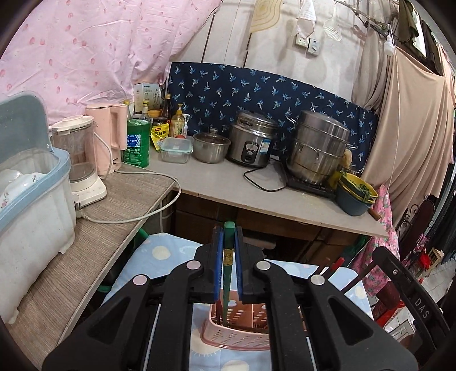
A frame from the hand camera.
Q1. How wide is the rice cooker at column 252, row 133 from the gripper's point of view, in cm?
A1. It measures about 22.7 cm.

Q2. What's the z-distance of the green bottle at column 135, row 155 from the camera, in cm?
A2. Roughly 60.6 cm.

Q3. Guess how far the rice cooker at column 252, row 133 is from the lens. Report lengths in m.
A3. About 0.793 m.

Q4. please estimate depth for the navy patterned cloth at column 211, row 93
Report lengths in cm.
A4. 99.0 cm from the camera.

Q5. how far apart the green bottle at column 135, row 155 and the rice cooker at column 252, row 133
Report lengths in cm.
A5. Roughly 52.5 cm.

